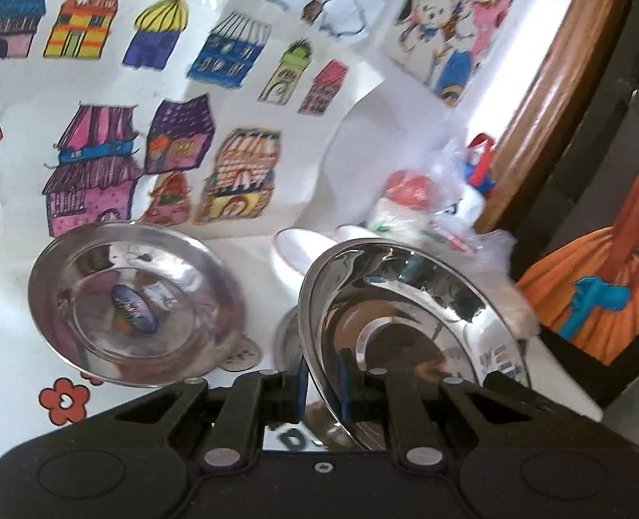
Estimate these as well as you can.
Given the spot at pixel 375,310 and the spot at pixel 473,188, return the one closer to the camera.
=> the spot at pixel 375,310
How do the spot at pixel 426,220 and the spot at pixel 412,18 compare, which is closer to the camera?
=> the spot at pixel 412,18
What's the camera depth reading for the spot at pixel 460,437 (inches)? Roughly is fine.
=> 3 inches
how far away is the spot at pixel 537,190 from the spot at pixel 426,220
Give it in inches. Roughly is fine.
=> 18 inches
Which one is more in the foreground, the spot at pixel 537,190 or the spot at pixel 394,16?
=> the spot at pixel 394,16
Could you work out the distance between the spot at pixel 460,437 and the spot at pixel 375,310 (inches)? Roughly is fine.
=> 6 inches
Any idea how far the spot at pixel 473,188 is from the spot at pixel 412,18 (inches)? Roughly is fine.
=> 12 inches
